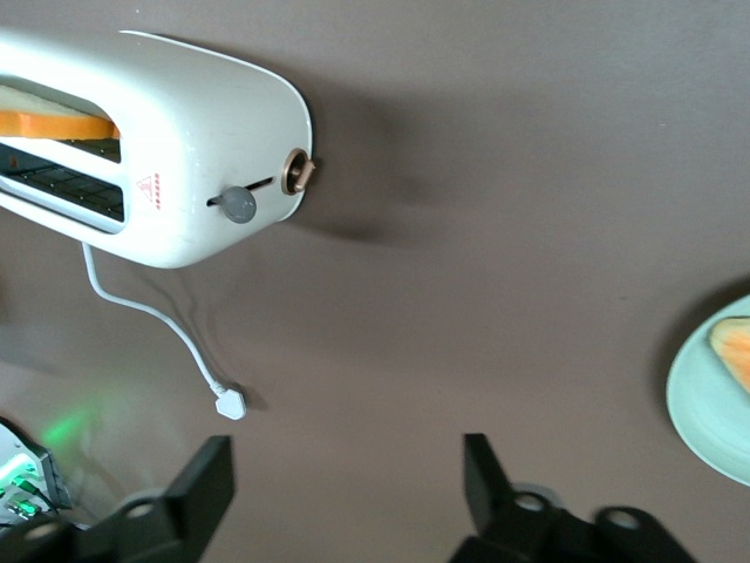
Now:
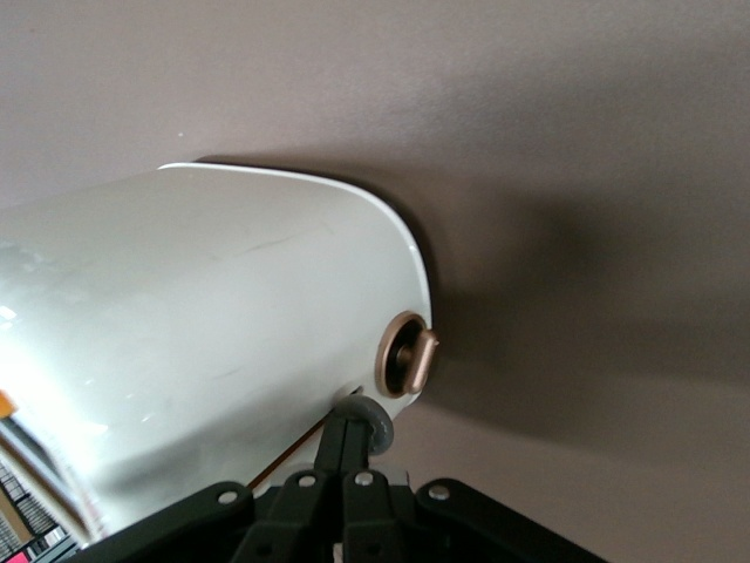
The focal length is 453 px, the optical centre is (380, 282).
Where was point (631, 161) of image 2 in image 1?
[414, 90]
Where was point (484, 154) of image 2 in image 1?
[351, 73]
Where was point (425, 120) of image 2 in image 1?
[323, 48]
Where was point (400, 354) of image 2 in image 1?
[293, 172]
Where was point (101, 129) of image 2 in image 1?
out of view
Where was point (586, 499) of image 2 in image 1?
[377, 274]
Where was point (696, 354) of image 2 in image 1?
[430, 187]
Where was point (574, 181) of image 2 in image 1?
[390, 95]
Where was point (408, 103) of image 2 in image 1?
[315, 36]
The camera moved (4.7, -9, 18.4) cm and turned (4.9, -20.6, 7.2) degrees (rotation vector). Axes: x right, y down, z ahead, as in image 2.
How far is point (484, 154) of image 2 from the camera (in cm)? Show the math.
Same point in image 1: (351, 73)
Lens distortion: small
Corrected for the turn = (351, 73) rotated by (-4.9, 20.6, -7.2) degrees = (491, 108)
Shift in y = 108 - 154 = -46 px
Pixels from centre = 108 - 282 = -174 px
Depth = (focal length · move down - pixels from centre · move ahead) / shift = (453 · (-9) - (-174) · 18.4) / (-46) = (-4077 - (-3201.6)) / (-46) = -875.4 / (-46) = 19.0 cm
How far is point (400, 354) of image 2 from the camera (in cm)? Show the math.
Same point in image 1: (293, 172)
Lens distortion: small
Corrected for the turn = (293, 172) rotated by (-4.9, 20.6, -7.2) degrees = (447, 215)
Shift in y = 215 - 354 = -139 px
Pixels from centre = 215 - 282 = -67 px
Depth = (focal length · move down - pixels from centre · move ahead) / shift = (453 · (-9) - (-67) · 18.4) / (-139) = (-4077 - (-1232.8)) / (-139) = -2844.2 / (-139) = 20.5 cm
